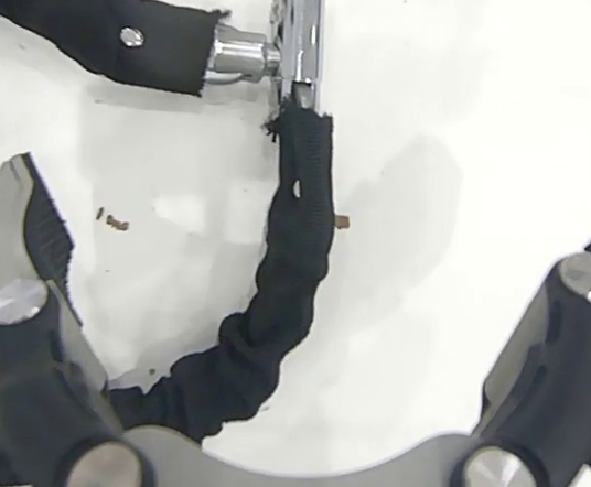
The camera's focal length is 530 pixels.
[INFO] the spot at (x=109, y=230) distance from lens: 19 centimeters.
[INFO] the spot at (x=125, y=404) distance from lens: 19 centimeters.
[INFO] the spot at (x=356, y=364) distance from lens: 22 centimeters.
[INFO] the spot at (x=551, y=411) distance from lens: 7 centimeters.
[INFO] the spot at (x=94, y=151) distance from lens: 19 centimeters.
